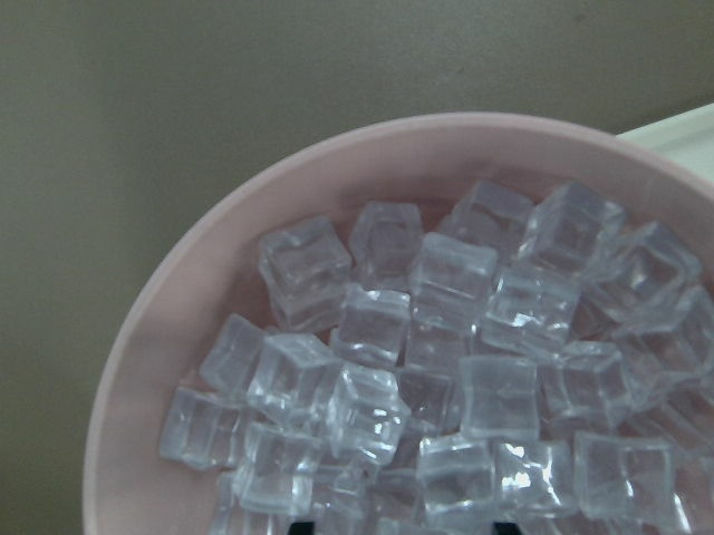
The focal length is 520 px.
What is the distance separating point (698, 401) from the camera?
15.1 centimetres

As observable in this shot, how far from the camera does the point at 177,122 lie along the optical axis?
25.7cm

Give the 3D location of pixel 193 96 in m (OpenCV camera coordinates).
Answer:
(-0.082, -0.084, 0.256)

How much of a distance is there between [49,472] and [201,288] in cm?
17.9

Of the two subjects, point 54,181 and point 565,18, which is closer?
point 565,18

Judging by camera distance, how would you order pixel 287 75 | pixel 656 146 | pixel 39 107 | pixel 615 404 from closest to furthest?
pixel 615 404, pixel 656 146, pixel 287 75, pixel 39 107

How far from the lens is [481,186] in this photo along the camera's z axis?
16.0 centimetres

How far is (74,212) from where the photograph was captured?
265 mm

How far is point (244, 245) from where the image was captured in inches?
6.29

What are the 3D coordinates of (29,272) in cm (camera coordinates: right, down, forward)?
(-17.1, 0.3, 26.8)

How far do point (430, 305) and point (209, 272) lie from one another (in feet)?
0.227

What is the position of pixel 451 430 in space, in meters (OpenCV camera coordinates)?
(0.030, 0.053, 0.166)

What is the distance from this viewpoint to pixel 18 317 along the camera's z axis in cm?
26.8

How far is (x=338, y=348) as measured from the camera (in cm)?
17.2

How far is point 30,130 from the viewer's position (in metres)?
0.272

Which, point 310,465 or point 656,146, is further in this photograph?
point 656,146

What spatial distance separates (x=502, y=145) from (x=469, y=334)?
0.060 meters

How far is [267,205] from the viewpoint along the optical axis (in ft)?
0.486

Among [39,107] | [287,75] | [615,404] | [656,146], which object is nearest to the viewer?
[615,404]

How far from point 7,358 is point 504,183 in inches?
10.40

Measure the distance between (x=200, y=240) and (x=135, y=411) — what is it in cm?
5.7

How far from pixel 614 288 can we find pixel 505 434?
5.6 centimetres

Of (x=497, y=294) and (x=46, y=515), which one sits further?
(x=46, y=515)
